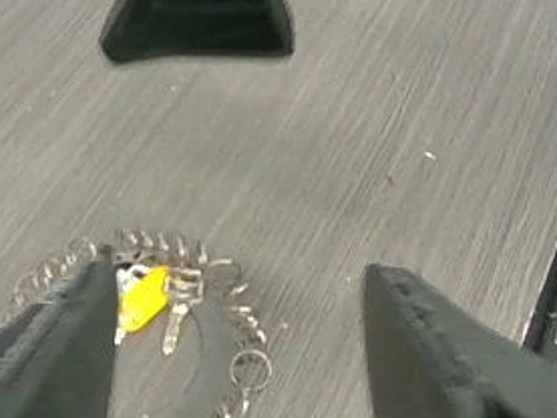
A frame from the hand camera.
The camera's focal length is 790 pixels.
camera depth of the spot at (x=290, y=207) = 20.2 inches.
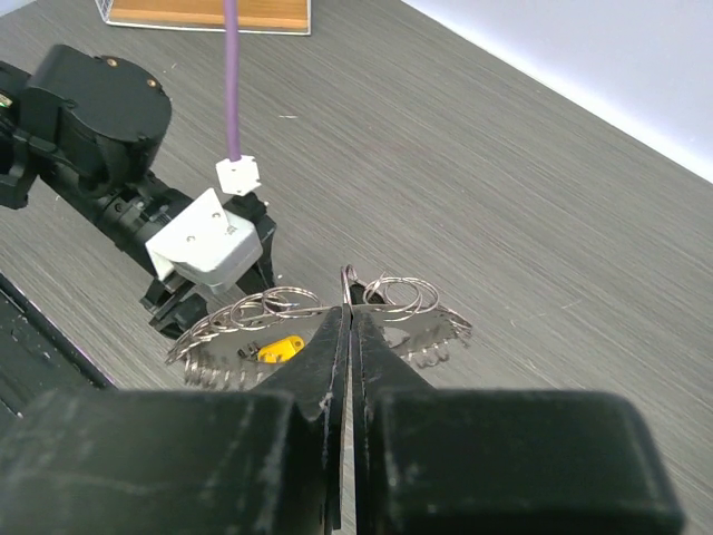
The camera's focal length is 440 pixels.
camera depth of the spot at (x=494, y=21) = 27.1 inches.
